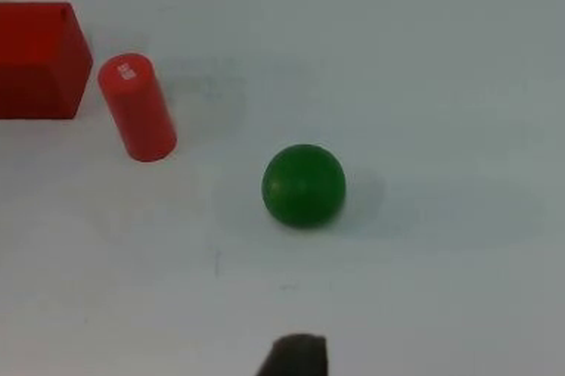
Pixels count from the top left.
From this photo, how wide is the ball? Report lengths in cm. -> 4.3
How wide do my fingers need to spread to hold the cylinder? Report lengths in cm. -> 2.8
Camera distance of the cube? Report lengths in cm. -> 49.1
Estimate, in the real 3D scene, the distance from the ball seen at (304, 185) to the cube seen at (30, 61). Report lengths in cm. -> 17.0
